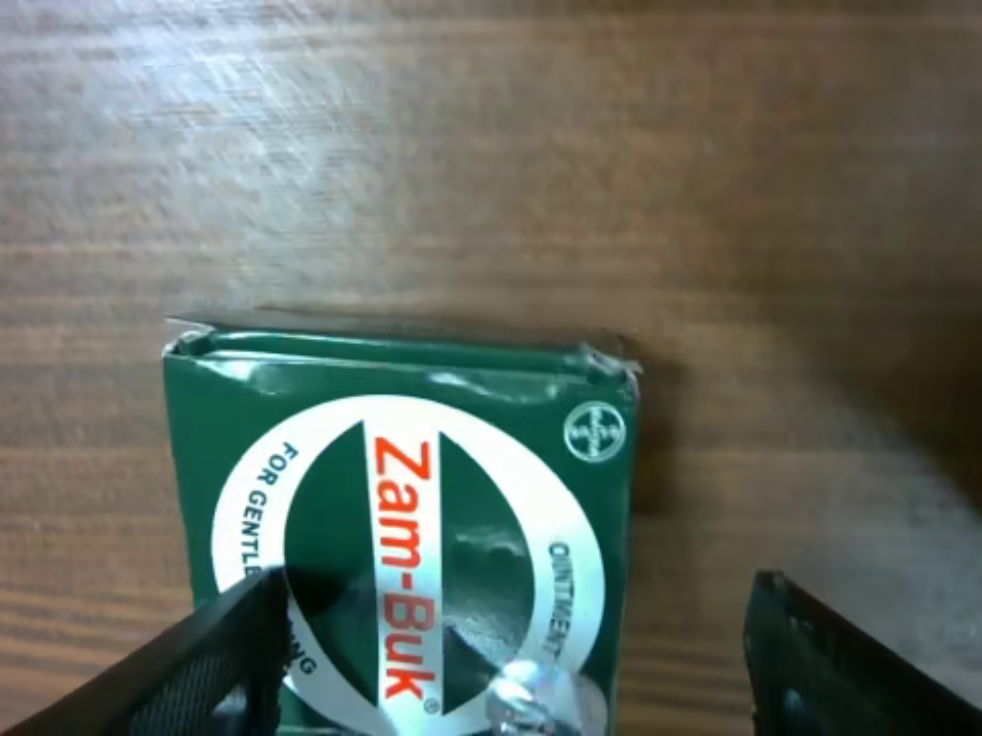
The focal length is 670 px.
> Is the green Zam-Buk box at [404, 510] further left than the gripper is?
Yes
